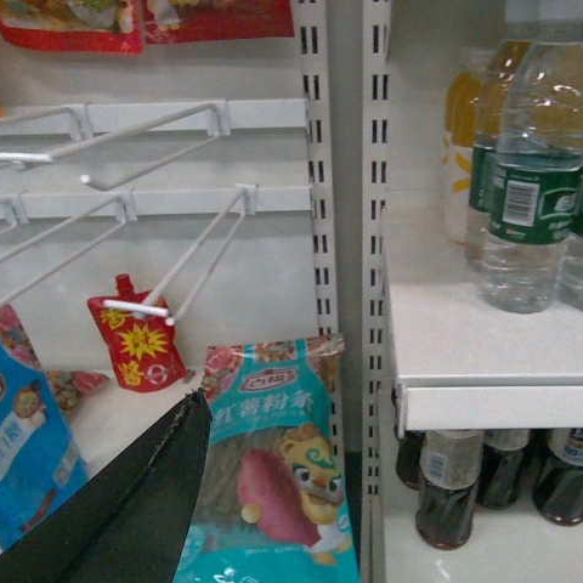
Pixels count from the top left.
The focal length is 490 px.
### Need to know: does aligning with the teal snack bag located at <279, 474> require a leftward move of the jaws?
yep

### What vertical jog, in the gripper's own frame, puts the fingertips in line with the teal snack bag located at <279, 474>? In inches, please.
down 13.0 inches

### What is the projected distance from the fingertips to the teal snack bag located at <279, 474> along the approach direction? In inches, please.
10.3 inches

